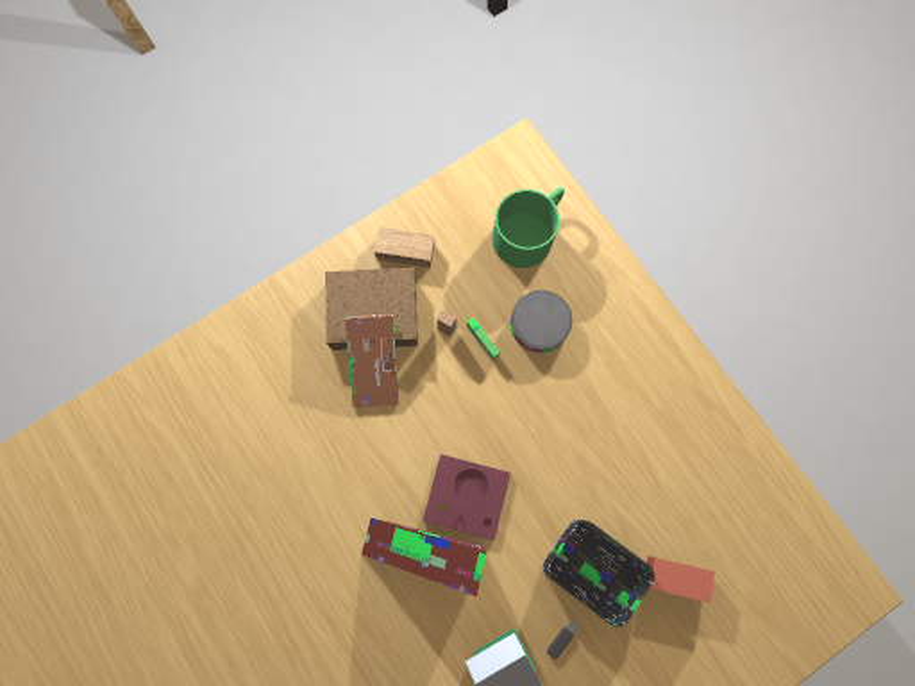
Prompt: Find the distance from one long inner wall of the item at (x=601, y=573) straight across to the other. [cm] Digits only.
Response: 8.4

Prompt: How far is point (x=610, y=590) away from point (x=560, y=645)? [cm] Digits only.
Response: 9.7

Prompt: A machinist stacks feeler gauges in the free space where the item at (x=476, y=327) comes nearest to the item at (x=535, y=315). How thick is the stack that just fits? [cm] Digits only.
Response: 3.2

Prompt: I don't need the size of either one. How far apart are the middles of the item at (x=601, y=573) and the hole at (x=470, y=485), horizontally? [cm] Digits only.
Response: 19.6

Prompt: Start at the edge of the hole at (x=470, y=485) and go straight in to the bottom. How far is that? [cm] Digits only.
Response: 0.8

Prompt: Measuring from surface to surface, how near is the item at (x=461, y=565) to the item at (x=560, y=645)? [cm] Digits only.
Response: 12.6

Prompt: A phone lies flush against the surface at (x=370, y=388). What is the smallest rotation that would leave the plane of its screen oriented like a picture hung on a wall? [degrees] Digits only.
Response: 62

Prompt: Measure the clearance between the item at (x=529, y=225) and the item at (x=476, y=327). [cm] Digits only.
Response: 10.2

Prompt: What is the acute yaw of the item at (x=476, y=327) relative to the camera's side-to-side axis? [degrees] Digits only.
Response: 53

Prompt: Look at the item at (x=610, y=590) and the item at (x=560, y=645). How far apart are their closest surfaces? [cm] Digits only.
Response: 2.6

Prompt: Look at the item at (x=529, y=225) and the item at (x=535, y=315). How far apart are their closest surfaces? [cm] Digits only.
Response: 4.5

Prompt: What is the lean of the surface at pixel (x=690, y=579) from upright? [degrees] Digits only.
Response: 90

